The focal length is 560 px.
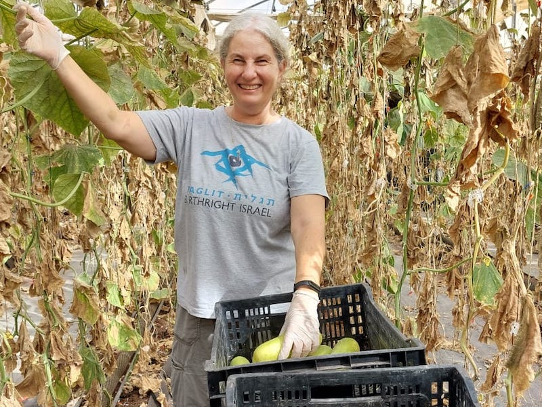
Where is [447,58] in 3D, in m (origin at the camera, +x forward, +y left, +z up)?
(0.83, -0.26, 0.21)

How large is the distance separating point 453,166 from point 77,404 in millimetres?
2170

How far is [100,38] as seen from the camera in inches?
44.8

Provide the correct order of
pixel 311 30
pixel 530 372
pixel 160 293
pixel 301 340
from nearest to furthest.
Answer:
1. pixel 530 372
2. pixel 301 340
3. pixel 311 30
4. pixel 160 293

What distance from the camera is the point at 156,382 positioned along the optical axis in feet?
7.67

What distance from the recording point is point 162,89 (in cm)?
147

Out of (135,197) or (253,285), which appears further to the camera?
(135,197)

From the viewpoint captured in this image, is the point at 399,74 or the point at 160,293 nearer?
the point at 399,74

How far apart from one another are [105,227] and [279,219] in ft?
1.96

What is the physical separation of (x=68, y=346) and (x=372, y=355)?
90 cm

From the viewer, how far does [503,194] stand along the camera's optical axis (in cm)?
211

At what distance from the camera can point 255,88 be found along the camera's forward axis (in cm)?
136

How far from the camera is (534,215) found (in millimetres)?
1281

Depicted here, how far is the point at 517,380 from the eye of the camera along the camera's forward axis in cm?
89

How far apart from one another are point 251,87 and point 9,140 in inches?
56.4

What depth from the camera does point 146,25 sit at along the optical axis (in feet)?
6.11

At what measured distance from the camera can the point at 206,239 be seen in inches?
55.2

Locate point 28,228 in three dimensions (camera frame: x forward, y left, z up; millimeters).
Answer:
(1395, 599, -61)

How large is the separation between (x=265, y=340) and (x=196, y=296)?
209 millimetres

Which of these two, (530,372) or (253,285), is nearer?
(530,372)

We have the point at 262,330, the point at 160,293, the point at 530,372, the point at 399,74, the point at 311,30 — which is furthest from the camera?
the point at 160,293

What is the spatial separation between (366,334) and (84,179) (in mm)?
745

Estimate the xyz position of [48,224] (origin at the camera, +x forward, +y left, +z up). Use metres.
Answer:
(1.44, 0.57, -0.05)
